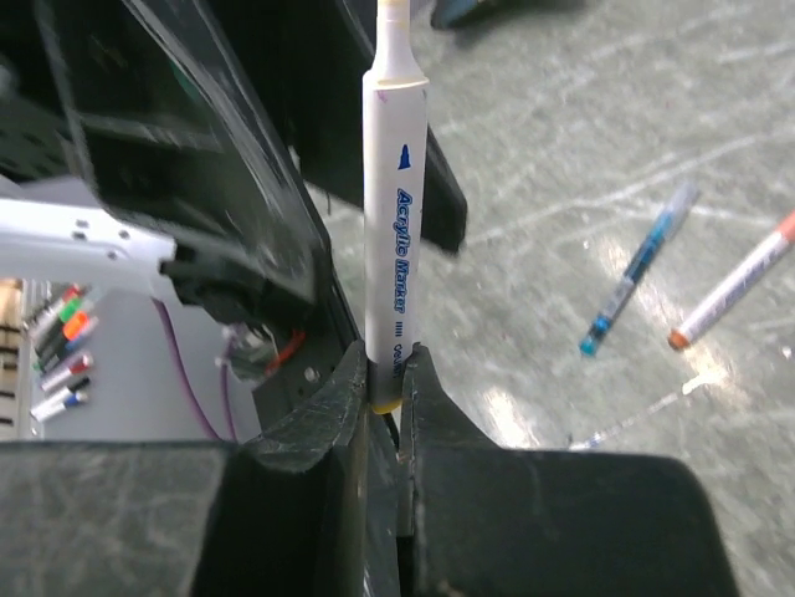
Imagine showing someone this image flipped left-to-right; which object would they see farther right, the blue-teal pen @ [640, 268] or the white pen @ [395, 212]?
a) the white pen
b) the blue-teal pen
a
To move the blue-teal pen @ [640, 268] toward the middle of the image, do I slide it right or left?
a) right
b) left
b
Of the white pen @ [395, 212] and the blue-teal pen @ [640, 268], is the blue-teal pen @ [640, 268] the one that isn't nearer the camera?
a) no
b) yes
b
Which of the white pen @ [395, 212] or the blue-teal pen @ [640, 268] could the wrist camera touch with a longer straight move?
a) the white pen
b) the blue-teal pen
b
